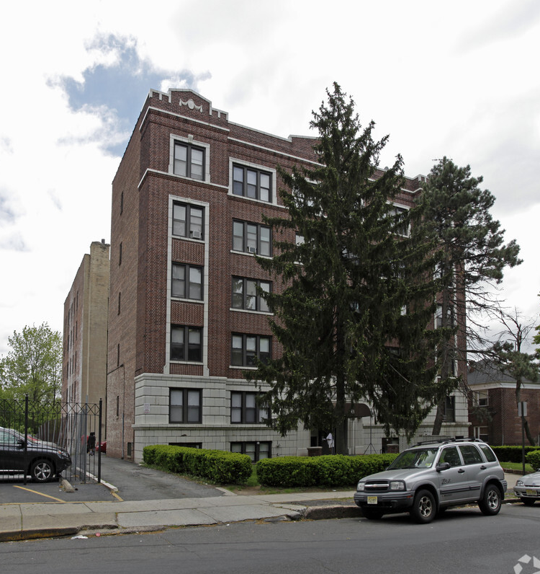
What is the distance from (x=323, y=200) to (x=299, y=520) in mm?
11908

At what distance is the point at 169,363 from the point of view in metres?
27.5

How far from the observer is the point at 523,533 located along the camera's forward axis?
35.7 feet

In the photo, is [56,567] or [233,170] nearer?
[56,567]

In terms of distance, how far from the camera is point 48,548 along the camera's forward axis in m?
9.53

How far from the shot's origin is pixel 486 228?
32615 mm

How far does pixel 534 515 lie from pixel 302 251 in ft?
36.1

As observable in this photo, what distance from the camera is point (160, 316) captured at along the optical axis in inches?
1091

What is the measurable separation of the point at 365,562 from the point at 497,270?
87.4 feet

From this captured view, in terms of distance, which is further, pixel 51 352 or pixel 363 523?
pixel 51 352

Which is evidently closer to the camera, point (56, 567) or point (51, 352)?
point (56, 567)

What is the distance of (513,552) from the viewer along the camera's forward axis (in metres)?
9.18

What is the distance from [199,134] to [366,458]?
18499 millimetres

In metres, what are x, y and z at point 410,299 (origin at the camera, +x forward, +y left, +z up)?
(20.30, -4.67, -0.42)

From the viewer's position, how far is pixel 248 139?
106 ft

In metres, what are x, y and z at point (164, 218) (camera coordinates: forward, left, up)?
(28.60, 4.98, 3.22)

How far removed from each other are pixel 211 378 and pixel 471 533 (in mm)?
18502

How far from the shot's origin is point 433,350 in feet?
74.3

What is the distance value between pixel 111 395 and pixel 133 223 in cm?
982

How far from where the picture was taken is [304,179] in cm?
2231

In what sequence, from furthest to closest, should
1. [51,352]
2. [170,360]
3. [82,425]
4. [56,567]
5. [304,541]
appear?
[51,352] → [170,360] → [82,425] → [304,541] → [56,567]

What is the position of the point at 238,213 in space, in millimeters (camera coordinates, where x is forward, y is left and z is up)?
(31449, 1626, 3831)

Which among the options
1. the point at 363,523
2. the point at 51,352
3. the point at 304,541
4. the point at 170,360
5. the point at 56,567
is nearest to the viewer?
the point at 56,567
